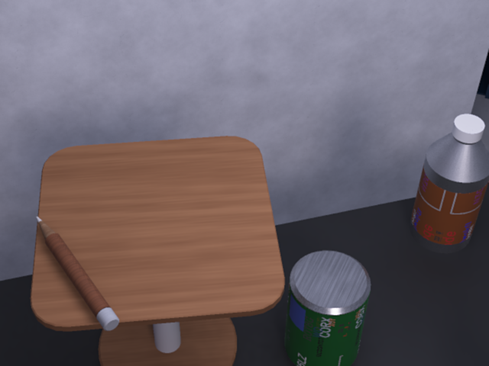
For the log: distance between the bottle at 451,187 and the can at 326,309? (in inches) Format: JSON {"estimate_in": 8.3}
What's the distance to pixel 63,163 from the camera position? (in inches) Format: JSON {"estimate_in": 28.6}
distance from camera to the marker at 79,278? (in inches) Format: JSON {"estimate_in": 24.4}
